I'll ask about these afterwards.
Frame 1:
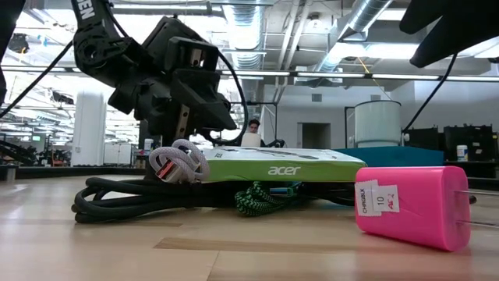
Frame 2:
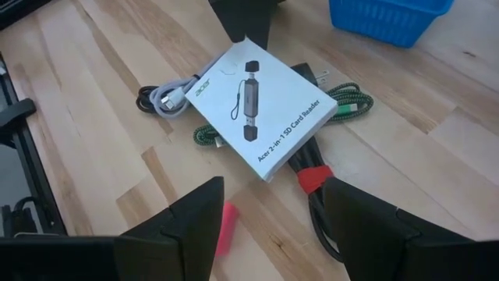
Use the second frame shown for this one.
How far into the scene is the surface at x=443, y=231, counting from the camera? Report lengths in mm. 62mm
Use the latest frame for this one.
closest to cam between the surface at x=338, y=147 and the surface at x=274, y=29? The surface at x=338, y=147
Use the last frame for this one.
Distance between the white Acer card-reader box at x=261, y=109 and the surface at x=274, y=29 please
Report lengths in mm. 152mm
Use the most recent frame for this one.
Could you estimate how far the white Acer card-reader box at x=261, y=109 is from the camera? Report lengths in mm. 215mm
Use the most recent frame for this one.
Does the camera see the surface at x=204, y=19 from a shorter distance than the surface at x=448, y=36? Nope
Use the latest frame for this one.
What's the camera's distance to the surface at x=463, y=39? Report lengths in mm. 263mm
